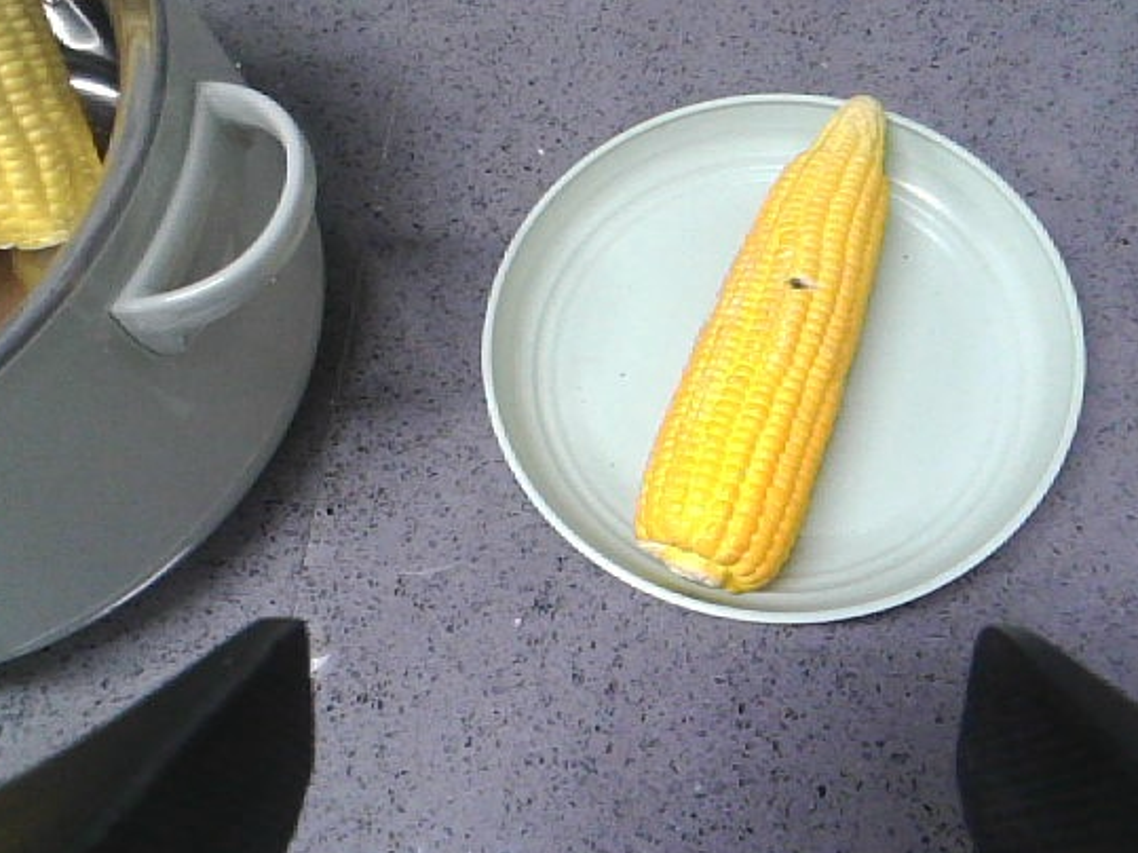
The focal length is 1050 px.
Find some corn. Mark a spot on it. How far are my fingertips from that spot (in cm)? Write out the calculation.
Where the fingertips would meet: pixel (651, 703), depth ≈ 12.0 cm
Corn: pixel (744, 433), depth ≈ 31.2 cm
Forward = object depth - fingertip depth = 31.2 - 12.0 = 19.2 cm
Right of the fingertips ≈ 2.8 cm
Down from the fingertips ≈ -3.2 cm
Total distance = sqrt(forward^2 + right^2 + down^2) = sqrt(19.2^2 + 2.8^2 + (-3.2)^2) = 19.7 cm
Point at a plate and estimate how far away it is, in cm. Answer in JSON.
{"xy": [959, 412], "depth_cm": 35.4}
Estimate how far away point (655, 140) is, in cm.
38.7
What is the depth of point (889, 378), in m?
0.363
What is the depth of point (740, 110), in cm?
39.0
